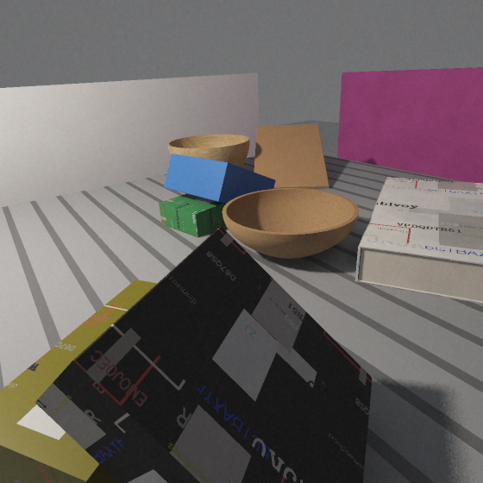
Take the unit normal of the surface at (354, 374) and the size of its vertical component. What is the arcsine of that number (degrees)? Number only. 46
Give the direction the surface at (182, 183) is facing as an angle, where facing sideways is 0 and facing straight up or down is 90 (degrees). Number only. 25
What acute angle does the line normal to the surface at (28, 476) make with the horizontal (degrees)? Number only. 0
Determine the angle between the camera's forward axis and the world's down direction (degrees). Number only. 65
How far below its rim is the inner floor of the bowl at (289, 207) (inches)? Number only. 1.6
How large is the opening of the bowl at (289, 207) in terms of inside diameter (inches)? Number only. 4.8
